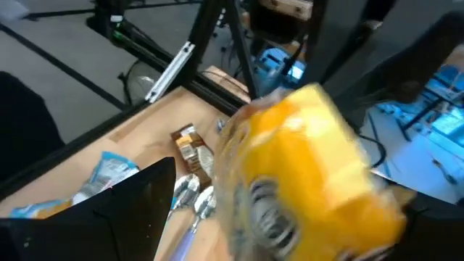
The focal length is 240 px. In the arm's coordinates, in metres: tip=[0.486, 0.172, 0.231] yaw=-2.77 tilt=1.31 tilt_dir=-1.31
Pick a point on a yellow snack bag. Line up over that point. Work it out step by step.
Yellow snack bag: at (305, 210)
Where the gripper would land: (253, 169)
Offset right in the image ≈ -0.005 m, ignoring height (the point only appears right of the landing spot because of the viewpoint)
Offset up in the image ≈ -0.044 m
Image right, in the arm's axes = (cos(yaw), sin(yaw)) = (cos(-2.77), sin(-2.77)) = (-0.932, -0.363)
Image up, in the arm's axes = (-sin(yaw), cos(yaw)) = (0.363, -0.932)
Move = offset right · image right + offset up · image up = -0.005 · (-0.932, -0.363) + (-0.044) · (0.363, -0.932) = (-0.011, 0.043) m
Goal = tip + move = (0.486, 0.172) + (-0.011, 0.043) = (0.475, 0.215) m
Length of the move = √((-0.011)² + 0.043²) = 0.044 m
Lined up before the move (within 0.02 m)? 0.044 ≥ 0.02, so no
